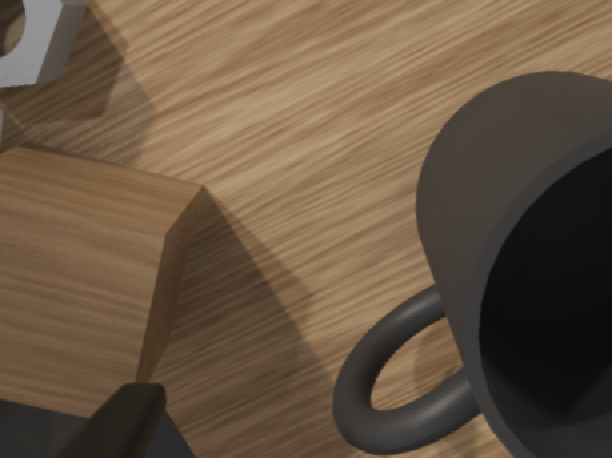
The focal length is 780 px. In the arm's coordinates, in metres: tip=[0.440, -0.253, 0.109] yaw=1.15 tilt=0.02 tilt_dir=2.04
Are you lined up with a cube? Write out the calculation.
Cube: pixel (55, 277)
Spot straight below the gripper: (377, 219)
Error right in the picture ≈ -0.080 m
Error up in the picture ≈ -0.001 m
Picture right, in the arm's axes = (cos(yaw), sin(yaw)) = (cos(1.15), sin(1.15)) = (0.408, 0.913)
Picture up, in the arm's axes = (-sin(yaw), cos(yaw)) = (-0.913, 0.408)
Move = error right × picture right + error up × picture up = -0.080 × (0.408, 0.913) + (-0.001) × (-0.913, 0.408) = (-0.032, -0.073) m
Goal = tip + move = (0.440, -0.253) + (-0.032, -0.073) = (0.408, -0.326) m
Length of the move = √((-0.032)² + (-0.073)²) = 0.080 m
Lined up (within 0.02 m)? 0.080 ≥ 0.02, so no
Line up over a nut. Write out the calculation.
Nut: pixel (30, 59)
Spot straight below the gripper: (377, 219)
Error right in the picture ≈ -0.094 m
Error up in the picture ≈ 0.048 m
Picture right, in the arm's axes = (cos(yaw), sin(yaw)) = (cos(1.15), sin(1.15)) = (0.408, 0.913)
Picture up, in the arm's axes = (-sin(yaw), cos(yaw)) = (-0.913, 0.408)
Move = error right × picture right + error up × picture up = -0.094 × (0.408, 0.913) + 0.048 × (-0.913, 0.408) = (-0.082, -0.066) m
Goal = tip + move = (0.440, -0.253) + (-0.082, -0.066) = (0.358, -0.319) m
Length of the move = √((-0.082)² + (-0.066)²) = 0.105 m
Lined up to begin with (within 0.02 m)? 0.105 ≥ 0.02, so no
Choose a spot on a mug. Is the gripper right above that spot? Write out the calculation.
Mug: pixel (586, 273)
Spot straight below the gripper: (377, 219)
Error right in the picture ≈ 0.064 m
Error up in the picture ≈ -0.016 m
Picture right, in the arm's axes = (cos(yaw), sin(yaw)) = (cos(1.15), sin(1.15)) = (0.408, 0.913)
Picture up, in the arm's axes = (-sin(yaw), cos(yaw)) = (-0.913, 0.408)
Move = error right × picture right + error up × picture up = 0.064 × (0.408, 0.913) + (-0.016) × (-0.913, 0.408) = (0.041, 0.052) m
Goal = tip + move = (0.440, -0.253) + (0.041, 0.052) = (0.481, -0.201) m
Length of the move = √(0.041² + 0.052²) = 0.066 m
Lined up (within 0.02 m)? 0.066 ≥ 0.02, so no
